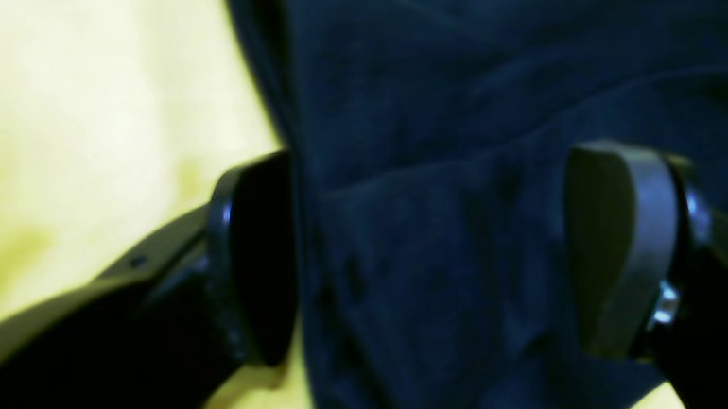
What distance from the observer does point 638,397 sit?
17.3cm

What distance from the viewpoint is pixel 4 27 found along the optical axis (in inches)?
4.42

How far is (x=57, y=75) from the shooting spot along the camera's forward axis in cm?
11.6

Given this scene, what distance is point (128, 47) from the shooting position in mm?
121

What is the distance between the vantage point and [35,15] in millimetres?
114

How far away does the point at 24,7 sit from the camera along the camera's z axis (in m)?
0.114
